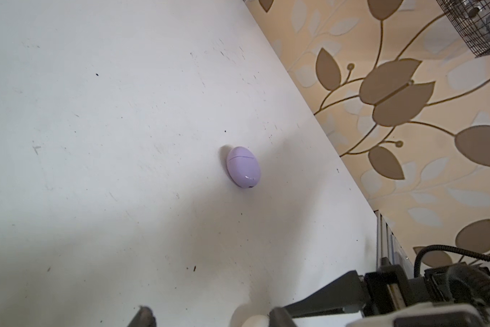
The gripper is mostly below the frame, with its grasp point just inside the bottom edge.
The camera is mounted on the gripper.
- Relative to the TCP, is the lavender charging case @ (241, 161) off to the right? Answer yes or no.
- Yes.
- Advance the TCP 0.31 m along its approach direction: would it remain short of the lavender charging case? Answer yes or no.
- No.
